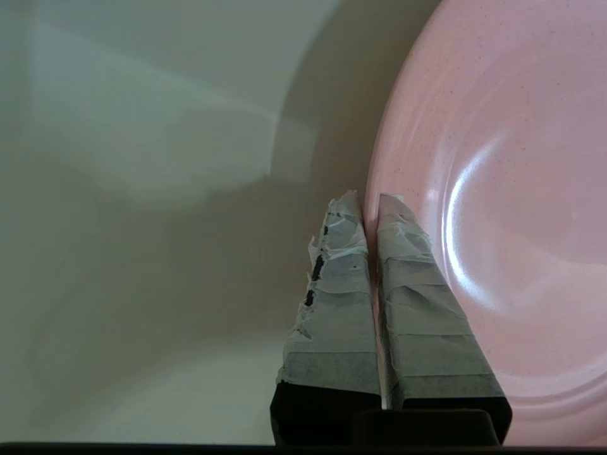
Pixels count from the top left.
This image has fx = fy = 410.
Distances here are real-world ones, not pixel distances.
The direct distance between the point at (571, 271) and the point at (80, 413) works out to 21.4 cm.
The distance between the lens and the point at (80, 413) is 13.8 cm.
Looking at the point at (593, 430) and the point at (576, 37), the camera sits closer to the point at (576, 37).
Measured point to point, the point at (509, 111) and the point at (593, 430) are 16.0 cm apart.
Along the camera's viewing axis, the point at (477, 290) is 17.8 cm out.
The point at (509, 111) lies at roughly 16.6 cm from the camera.
